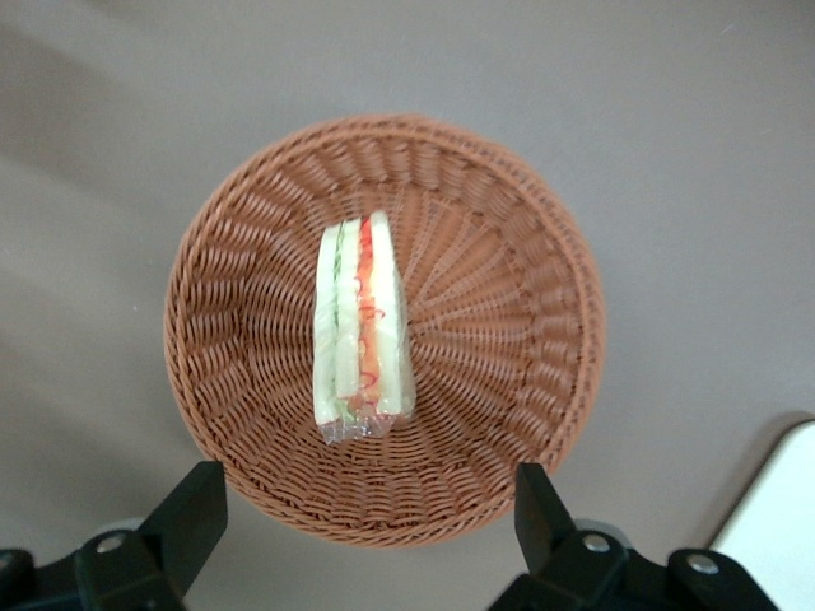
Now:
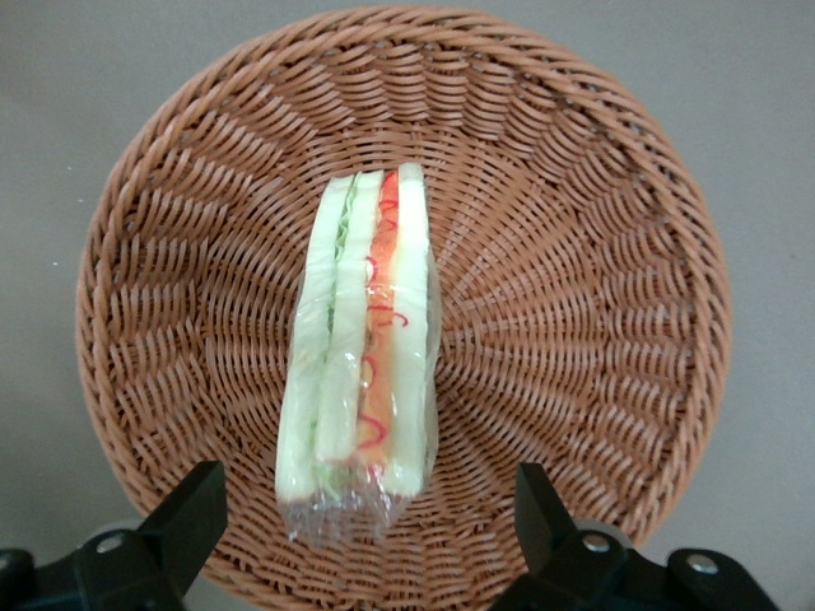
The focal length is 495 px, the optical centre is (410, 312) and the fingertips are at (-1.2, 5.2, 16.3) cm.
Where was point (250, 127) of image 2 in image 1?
[269, 200]
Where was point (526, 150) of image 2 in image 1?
[457, 192]
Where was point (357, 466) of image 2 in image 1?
[362, 399]
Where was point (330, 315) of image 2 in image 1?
[335, 315]
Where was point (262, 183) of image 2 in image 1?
[278, 235]
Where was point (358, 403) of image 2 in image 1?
[359, 364]
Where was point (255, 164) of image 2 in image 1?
[273, 223]
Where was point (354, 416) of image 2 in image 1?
[357, 371]
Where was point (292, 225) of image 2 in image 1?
[302, 262]
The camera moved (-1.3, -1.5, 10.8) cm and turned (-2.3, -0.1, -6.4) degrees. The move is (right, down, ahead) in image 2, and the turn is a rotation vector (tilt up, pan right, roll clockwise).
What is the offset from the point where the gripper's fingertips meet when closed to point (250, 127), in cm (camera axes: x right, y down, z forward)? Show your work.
In image 1: (269, 200)
Lens distortion: small
Without the rotation = (269, 200) rotated by (2.3, 0.1, 6.4) degrees = (283, 164)
Disparity in y = 164 - 127 = 37 px
Pixels from centre = 164 - 312 = -148 px
Depth = (focal length * move down - pixels from centre * move ahead) / disparity = (495 * (-1.5) - (-148) * 10.8) / 37 = (-742.5 - (-1598.4)) / 37 = 855.9 / 37 = 23.1 cm
Right of the camera = (x - centre x) * depth / focal length = (250 - 410) * 23.1 / 495 = -7.5 cm
Down from the camera = (y - centre y) * depth / focal length = (127 - 312) * 23.1 / 495 = -8.6 cm
Offset = (right, down, depth) - fingertips = (-7.5, -8.6, 23.1) - (-1.2, 5.2, 16.3) = (-6.3, -13.8, 6.8) cm
Between the fingers? no
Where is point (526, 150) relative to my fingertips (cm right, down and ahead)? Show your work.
In image 1: (457, 192)
Lens distortion: small
Without the rotation = (457, 192) rotated by (2.3, 0.1, 6.4) degrees = (473, 177)
Disparity in x = 473 - 526 = -53 px
Pixels from centre = 473 - 410 = 63 px
Depth = (focal length * move right - pixels from centre * move ahead) / disparity = (495 * (-1.3) - 63 * 10.8) / (-53) = (-643.5 - 680.4) / (-53) = -1323.9 / (-53) = 25.0 cm
Right of the camera = (x - centre x) * depth / focal length = (526 - 410) * 25.0 / 495 = 5.9 cm
Down from the camera = (y - centre y) * depth / focal length = (150 - 312) * 25.0 / 495 = -8.2 cm
Offset = (right, down, depth) - fingertips = (5.9, -8.2, 25.0) - (-1.2, 5.2, 16.3) = (7.1, -13.4, 8.7) cm
Between the fingers? no
